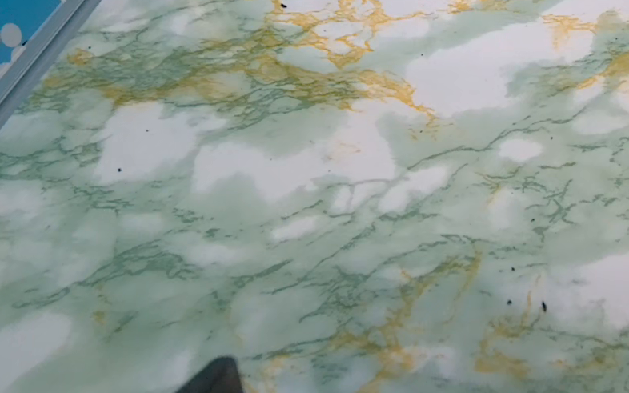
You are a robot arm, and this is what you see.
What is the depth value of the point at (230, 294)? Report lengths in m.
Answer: 0.218m
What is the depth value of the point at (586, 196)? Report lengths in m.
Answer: 0.191m
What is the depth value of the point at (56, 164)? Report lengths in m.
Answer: 0.277m
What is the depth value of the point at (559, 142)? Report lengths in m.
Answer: 0.207m
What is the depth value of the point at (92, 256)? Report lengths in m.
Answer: 0.246m
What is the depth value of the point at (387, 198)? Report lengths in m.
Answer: 0.218m
